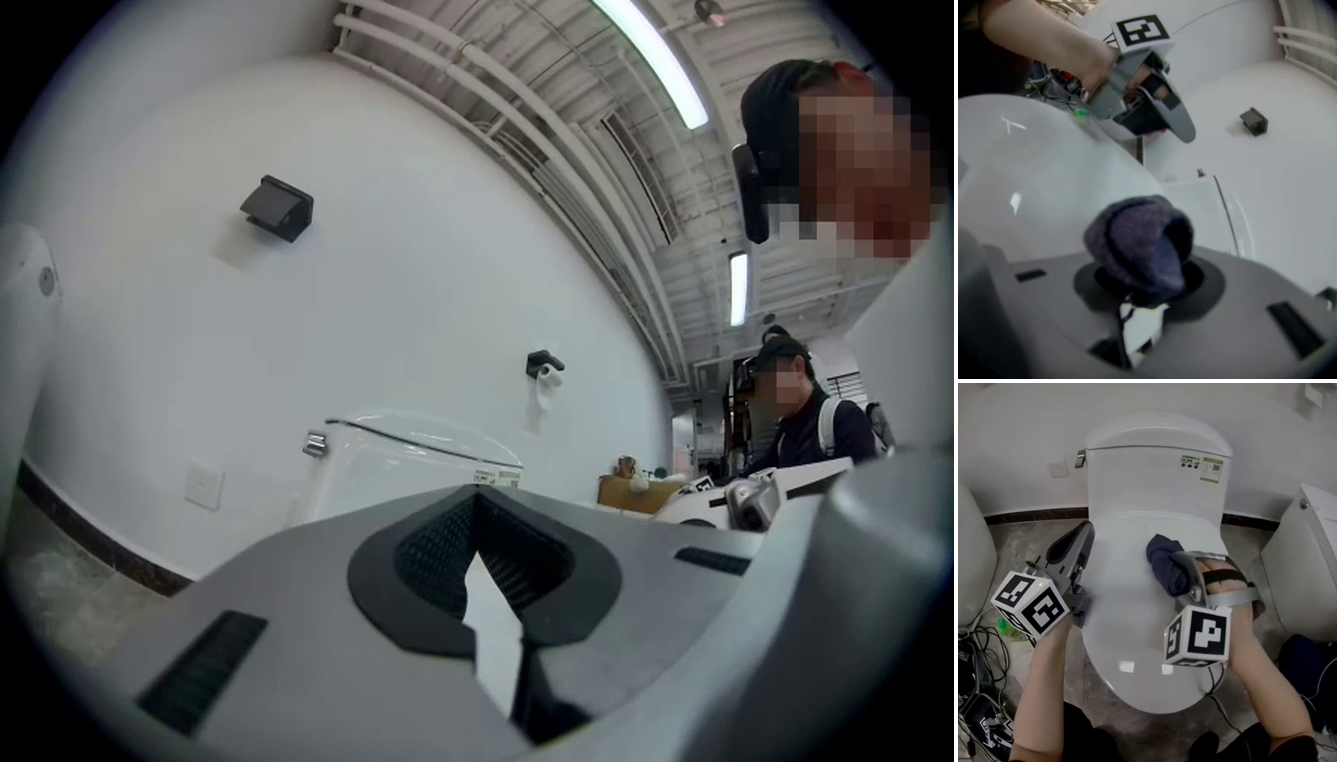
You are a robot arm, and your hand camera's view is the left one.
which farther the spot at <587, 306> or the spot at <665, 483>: the spot at <587, 306>
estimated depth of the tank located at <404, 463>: 292 mm
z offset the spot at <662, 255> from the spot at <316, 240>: 1382 mm
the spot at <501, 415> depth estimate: 841 mm
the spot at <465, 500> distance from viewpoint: 94 mm
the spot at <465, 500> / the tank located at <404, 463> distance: 228 mm
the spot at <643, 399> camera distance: 2226 mm
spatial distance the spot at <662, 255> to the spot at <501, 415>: 2703 mm
